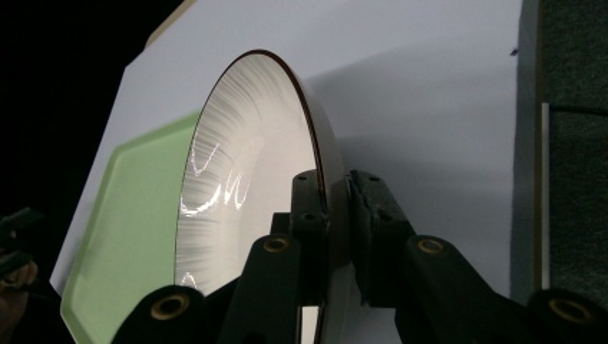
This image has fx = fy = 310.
Query: Of the surface at column 453, row 240 and the plate at column 237, row 178, which is a longer way from the camera?
Result: plate at column 237, row 178
Query: Of the surface at column 194, row 235 and the surface at column 492, row 103, which is a longer way from the camera?
Result: surface at column 194, row 235
Query: Of the surface at column 254, row 121 and the surface at column 485, row 35, which is a longer way from the camera?
Result: surface at column 254, row 121
